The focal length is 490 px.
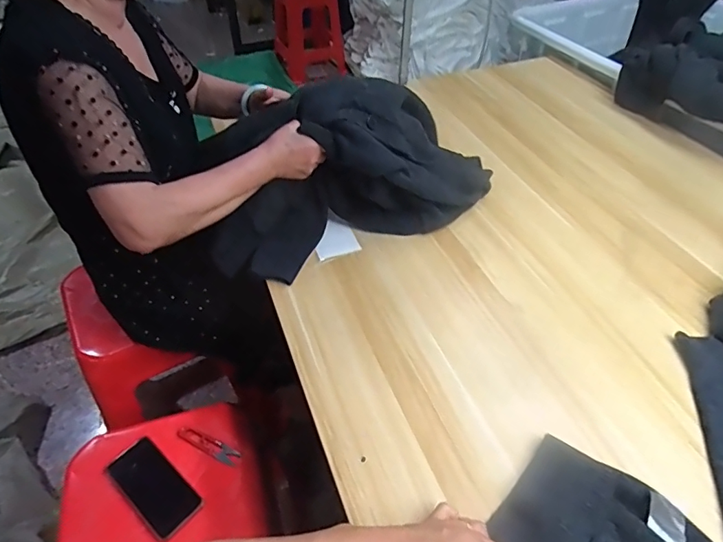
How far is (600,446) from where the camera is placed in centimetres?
58.0

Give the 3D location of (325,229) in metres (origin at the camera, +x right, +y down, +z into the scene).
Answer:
(-0.060, -0.070, 0.819)

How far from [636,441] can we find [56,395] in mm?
1439

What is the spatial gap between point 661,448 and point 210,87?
95.7 centimetres

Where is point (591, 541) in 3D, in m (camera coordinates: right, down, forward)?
(0.238, 0.281, 0.503)

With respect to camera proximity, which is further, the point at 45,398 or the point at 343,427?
the point at 45,398

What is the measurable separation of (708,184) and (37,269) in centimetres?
195.1

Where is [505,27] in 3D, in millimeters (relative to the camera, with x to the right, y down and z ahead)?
(705, -1192, 2378)

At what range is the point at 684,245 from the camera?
0.84 meters

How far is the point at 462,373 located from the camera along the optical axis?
0.66 m

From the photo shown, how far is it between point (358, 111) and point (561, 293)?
418mm

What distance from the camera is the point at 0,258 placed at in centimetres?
177.4

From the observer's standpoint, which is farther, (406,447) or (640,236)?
(640,236)

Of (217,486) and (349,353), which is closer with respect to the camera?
(349,353)

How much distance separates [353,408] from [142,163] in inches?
16.19

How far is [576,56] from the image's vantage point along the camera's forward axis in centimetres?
134.4

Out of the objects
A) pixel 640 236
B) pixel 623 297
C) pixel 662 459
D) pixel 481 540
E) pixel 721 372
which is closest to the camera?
pixel 481 540

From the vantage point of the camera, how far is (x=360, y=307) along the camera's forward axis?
28.42 inches

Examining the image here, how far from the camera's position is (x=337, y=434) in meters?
0.59

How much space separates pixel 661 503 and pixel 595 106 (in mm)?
949

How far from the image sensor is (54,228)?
1.78m

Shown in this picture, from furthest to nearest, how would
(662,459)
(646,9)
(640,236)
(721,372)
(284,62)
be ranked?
(284,62), (646,9), (640,236), (721,372), (662,459)

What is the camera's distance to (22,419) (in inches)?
51.06
